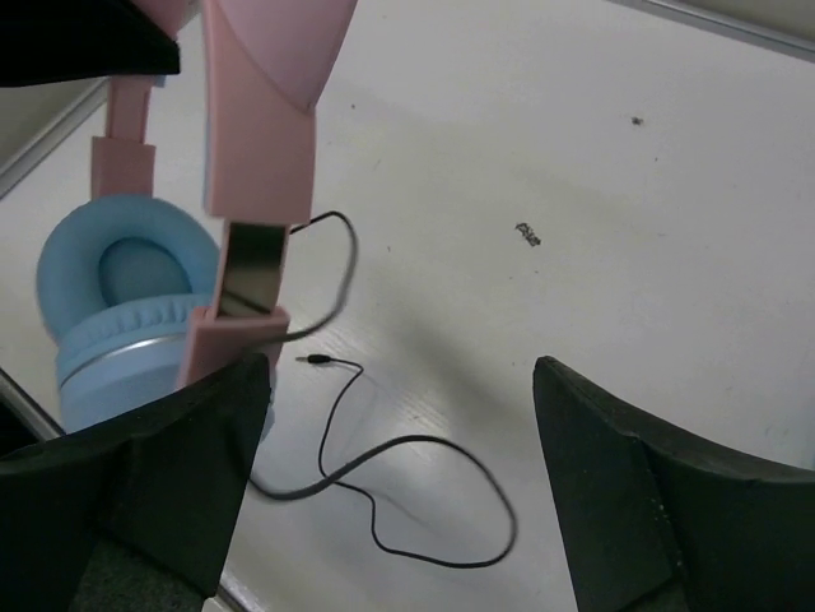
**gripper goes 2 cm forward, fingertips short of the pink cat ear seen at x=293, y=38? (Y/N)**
Y

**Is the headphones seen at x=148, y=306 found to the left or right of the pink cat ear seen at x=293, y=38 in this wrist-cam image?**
Left

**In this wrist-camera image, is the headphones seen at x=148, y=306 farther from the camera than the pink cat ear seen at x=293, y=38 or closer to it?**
Farther

